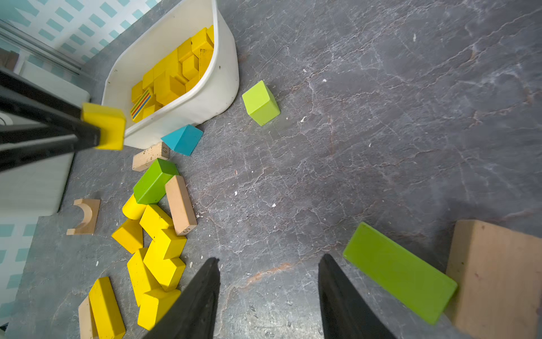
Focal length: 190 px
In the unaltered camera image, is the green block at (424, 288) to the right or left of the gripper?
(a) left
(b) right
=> b
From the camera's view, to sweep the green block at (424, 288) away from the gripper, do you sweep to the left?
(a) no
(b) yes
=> a
